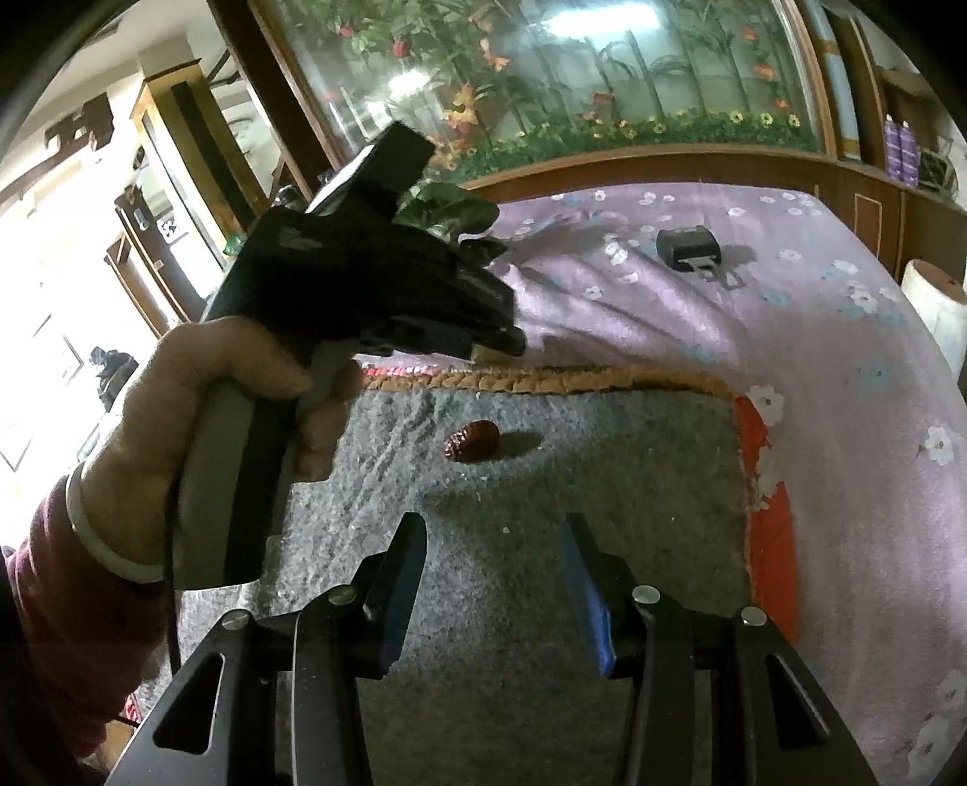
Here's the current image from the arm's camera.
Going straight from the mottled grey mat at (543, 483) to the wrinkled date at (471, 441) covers 4.4 centimeters.
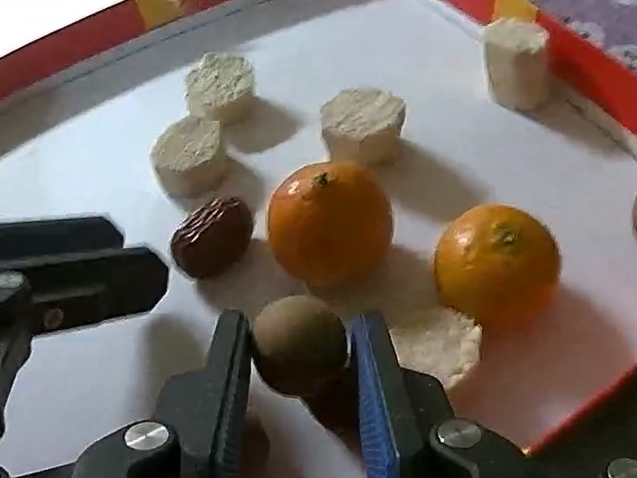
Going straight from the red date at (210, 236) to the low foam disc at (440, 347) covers 7.2 centimeters.
